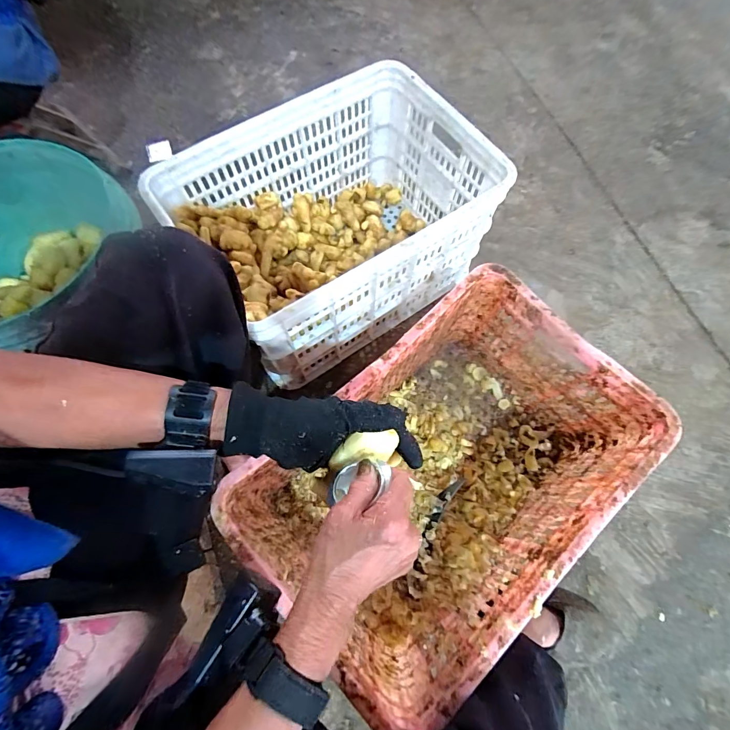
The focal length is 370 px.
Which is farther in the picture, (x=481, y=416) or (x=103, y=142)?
(x=103, y=142)

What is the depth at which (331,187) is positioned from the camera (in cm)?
85.4

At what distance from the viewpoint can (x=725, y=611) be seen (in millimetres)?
625

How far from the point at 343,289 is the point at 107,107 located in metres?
1.05

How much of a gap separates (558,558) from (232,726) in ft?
1.20

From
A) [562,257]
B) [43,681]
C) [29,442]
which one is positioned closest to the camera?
[43,681]

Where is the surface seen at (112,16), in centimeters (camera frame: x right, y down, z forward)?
(-79.1, -108.7, 122.5)

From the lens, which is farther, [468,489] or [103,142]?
[103,142]

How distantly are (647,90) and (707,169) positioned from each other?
0.29 meters

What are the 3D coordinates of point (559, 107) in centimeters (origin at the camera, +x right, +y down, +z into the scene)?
(53.9, -70.8, 103.4)

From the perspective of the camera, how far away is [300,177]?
0.78 meters

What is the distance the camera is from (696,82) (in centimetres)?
106.0

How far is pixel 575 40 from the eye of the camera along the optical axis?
1.11m

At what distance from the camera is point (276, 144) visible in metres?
0.69

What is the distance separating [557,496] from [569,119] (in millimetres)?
1024

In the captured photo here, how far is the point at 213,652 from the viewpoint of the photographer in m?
0.25

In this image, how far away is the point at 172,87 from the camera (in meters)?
1.11

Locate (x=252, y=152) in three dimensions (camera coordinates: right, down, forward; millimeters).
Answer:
(-198, -375, 677)

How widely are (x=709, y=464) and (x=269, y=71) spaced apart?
4.723ft

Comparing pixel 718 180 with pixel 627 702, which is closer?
pixel 627 702

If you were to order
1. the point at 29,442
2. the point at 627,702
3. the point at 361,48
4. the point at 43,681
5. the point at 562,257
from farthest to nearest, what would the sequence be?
1. the point at 361,48
2. the point at 562,257
3. the point at 627,702
4. the point at 29,442
5. the point at 43,681

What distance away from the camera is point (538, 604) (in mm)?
401

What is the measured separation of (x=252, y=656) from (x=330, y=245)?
747 mm
